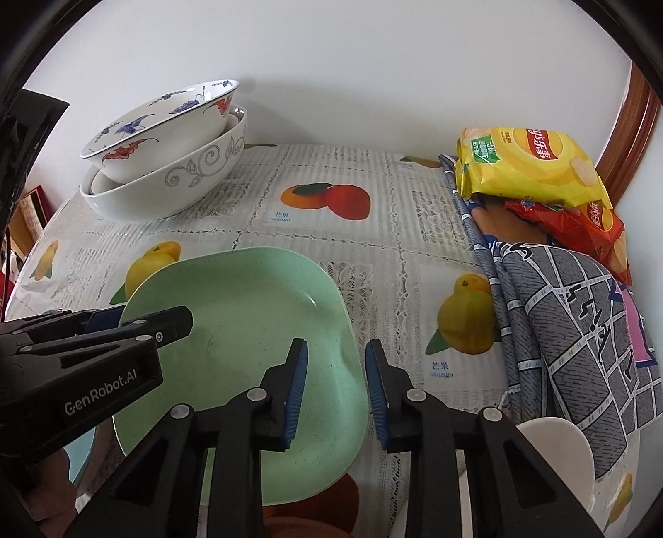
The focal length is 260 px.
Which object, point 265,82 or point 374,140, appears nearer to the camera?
point 265,82

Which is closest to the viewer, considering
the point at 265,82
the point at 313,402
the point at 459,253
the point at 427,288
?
the point at 313,402

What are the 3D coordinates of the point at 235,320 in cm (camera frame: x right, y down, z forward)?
(-6.4, 2.4, 15.3)

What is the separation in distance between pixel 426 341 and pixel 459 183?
0.545 feet

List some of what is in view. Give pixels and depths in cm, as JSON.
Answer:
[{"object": "mango-print tablecloth", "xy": [394, 257], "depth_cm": 19.4}, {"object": "green plate", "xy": [248, 332], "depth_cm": 15.1}]

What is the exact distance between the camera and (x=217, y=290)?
0.511 feet

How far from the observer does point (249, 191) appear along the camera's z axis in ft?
0.76

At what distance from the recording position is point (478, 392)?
0.14m

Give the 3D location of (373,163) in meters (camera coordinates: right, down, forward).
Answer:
(0.043, -0.141, 0.279)

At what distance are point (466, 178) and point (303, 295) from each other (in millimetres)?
198

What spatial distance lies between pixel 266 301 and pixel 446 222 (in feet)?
0.60

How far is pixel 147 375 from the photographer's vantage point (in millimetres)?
72

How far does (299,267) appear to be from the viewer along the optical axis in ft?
0.50

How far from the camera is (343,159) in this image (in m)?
0.28

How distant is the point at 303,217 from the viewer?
21.3 cm

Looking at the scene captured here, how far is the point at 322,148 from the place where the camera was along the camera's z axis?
0.30 meters

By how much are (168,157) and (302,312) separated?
169mm

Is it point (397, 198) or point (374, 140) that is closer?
point (397, 198)
